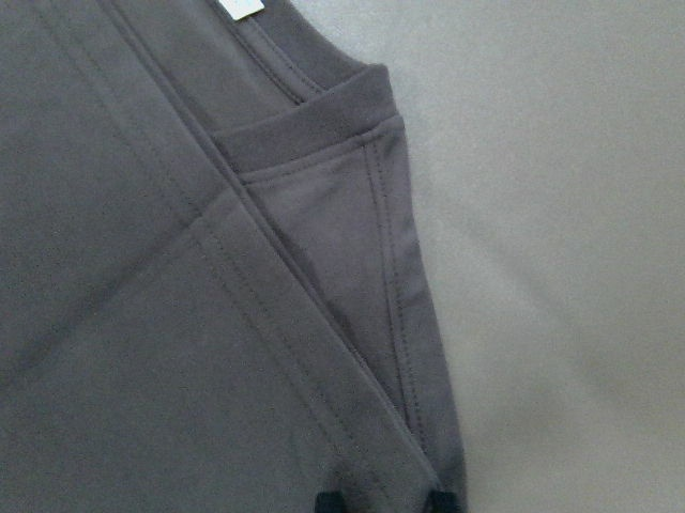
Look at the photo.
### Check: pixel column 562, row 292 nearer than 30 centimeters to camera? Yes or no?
Yes

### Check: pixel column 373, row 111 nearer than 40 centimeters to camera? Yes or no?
Yes

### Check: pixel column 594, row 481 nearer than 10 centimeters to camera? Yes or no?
No

